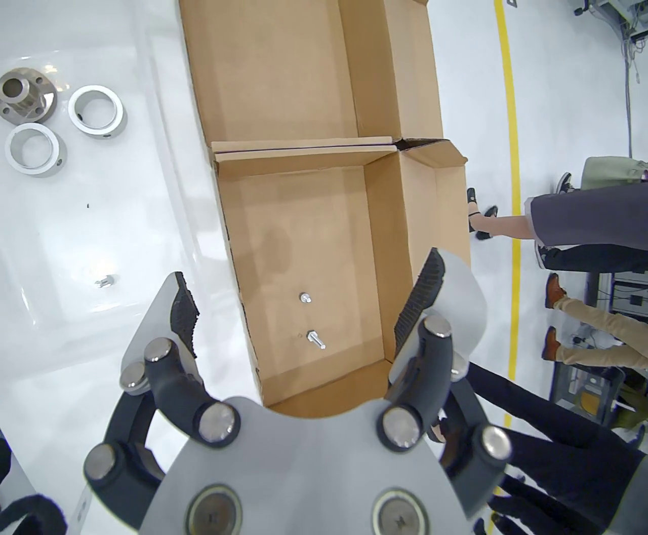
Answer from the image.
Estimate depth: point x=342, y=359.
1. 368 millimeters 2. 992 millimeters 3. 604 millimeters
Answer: 1.
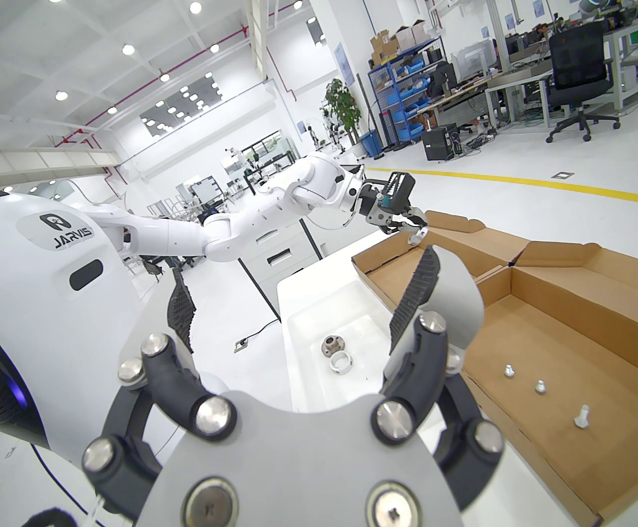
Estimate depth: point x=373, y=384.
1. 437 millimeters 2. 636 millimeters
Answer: 1.
